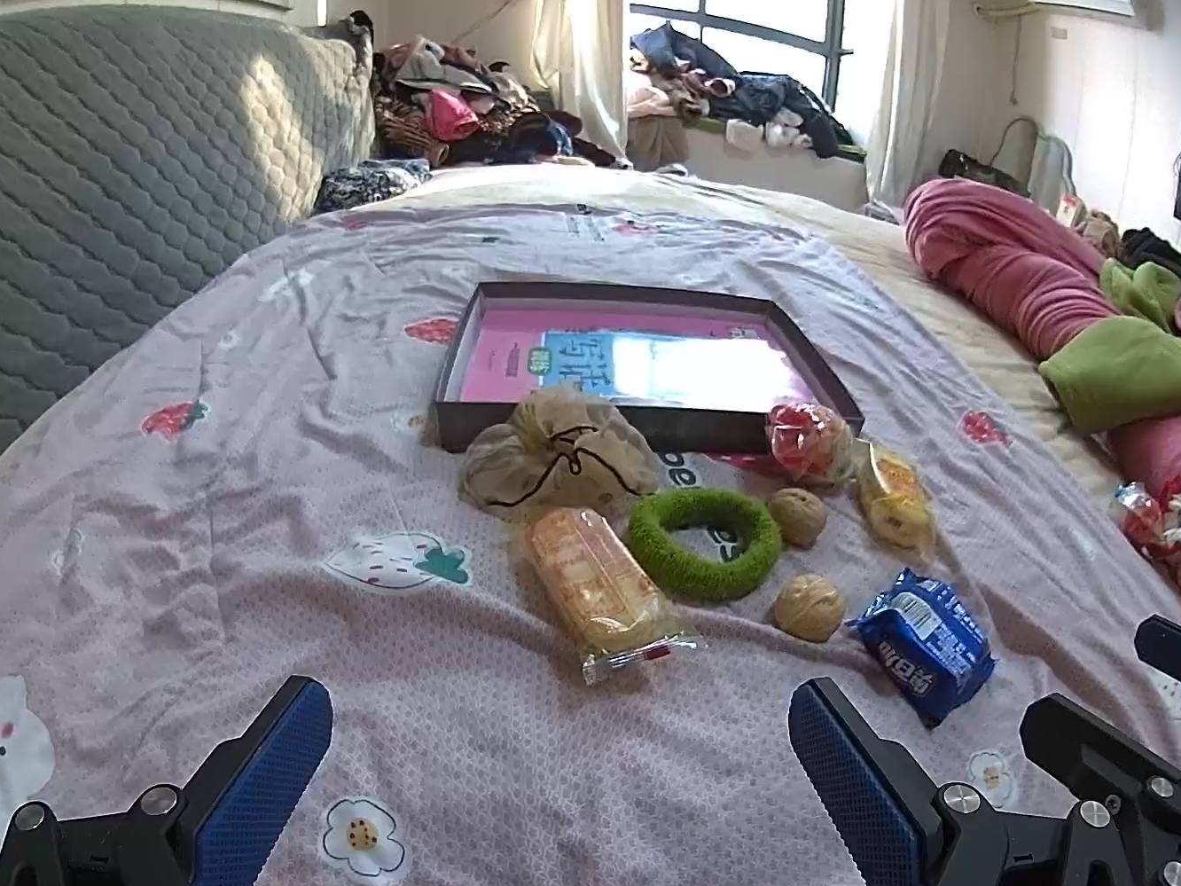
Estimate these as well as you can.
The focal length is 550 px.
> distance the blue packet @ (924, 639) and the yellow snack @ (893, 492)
11.1 cm
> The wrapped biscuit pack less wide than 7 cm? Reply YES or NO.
YES
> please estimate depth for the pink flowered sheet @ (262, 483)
30.8 cm
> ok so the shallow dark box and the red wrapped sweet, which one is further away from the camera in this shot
The shallow dark box
